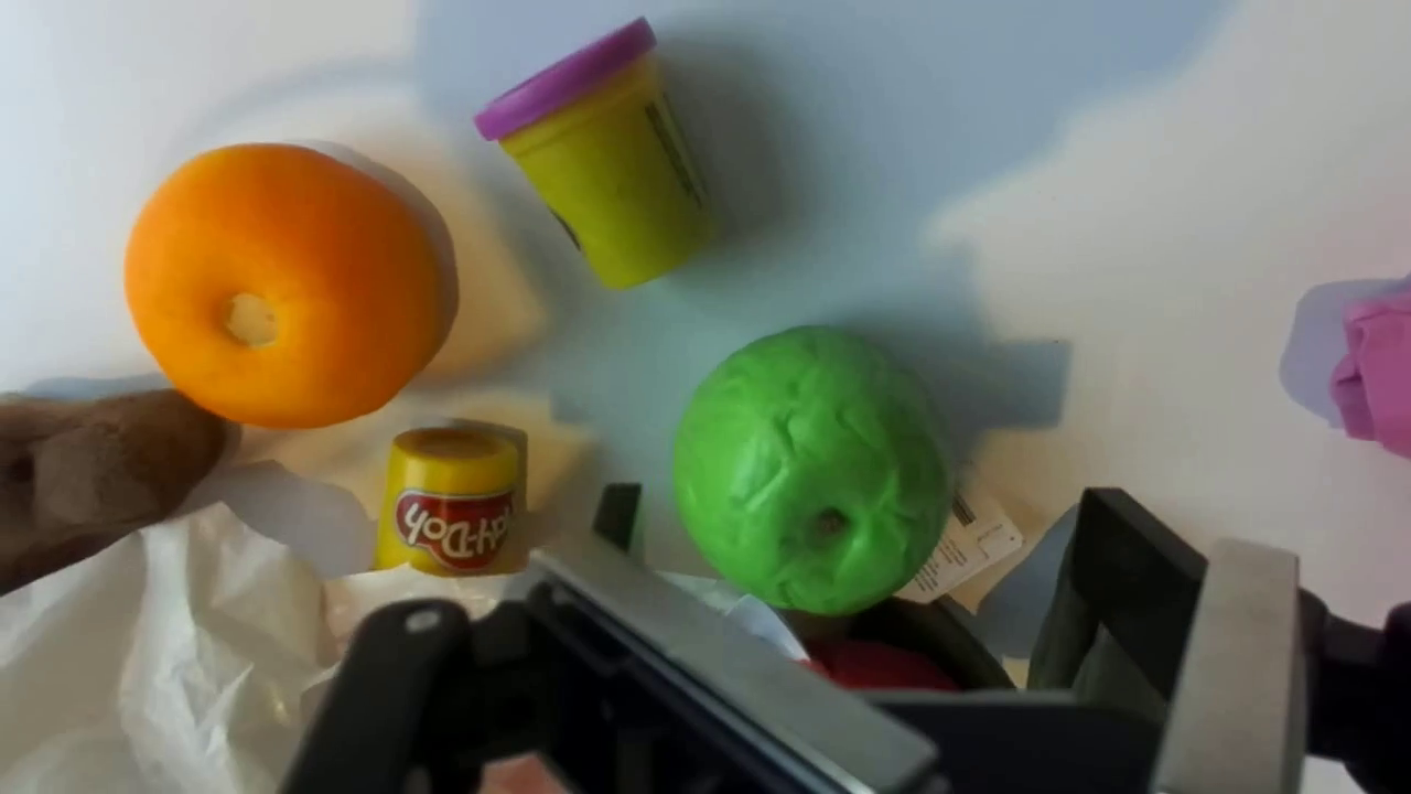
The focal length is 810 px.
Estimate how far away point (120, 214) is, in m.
0.245
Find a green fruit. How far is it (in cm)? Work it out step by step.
Pixel: (809, 468)
Opposite edges: (713, 370), (916, 574)
Apparent span = √((916 − 713)² + (574 − 370)²) = 288 px
Actual span ≈ 7.6 cm
Depth = focal length × actual span / apparent span = 810 × 7.6 / 288 = 21.4 cm
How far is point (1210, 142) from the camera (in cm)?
23.3
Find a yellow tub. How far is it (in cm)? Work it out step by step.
Pixel: (447, 502)
Opposite edges: (442, 574), (458, 428)
Apparent span = √((458 − 442)² + (574 − 428)²) = 147 px
Actual span ≈ 4.7 cm
Depth = focal length × actual span / apparent span = 810 × 4.7 / 147 = 25.9 cm
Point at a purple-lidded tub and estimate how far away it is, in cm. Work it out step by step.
Pixel: (622, 182)
Opposite edges: (556, 63), (671, 270)
Apparent span = √((671 − 556)² + (270 − 63)²) = 237 px
Actual span ≈ 5.7 cm
Depth = focal length × actual span / apparent span = 810 × 5.7 / 237 = 19.5 cm
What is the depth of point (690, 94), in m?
0.231
